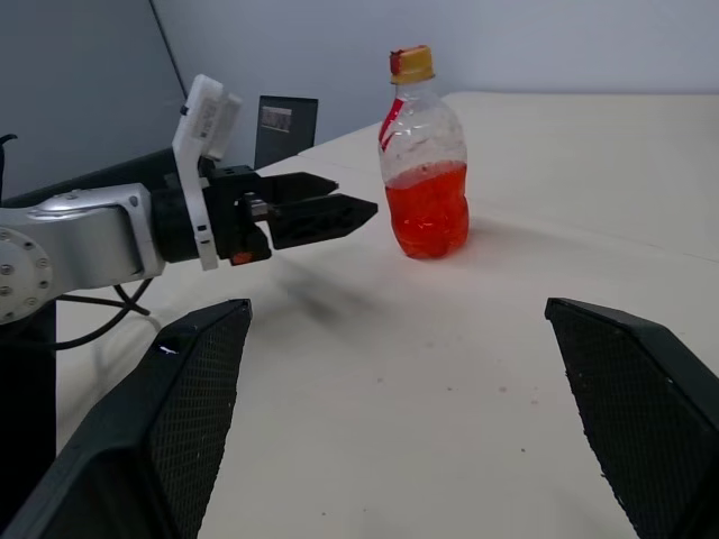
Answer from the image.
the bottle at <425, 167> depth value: 322 millimetres.
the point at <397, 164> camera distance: 324 millimetres.
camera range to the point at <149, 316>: 394 millimetres.
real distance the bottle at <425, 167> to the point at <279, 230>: 115 millimetres.
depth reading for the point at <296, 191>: 341 millimetres.
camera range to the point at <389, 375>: 278 millimetres.
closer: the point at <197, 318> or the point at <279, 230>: The point at <197, 318>.
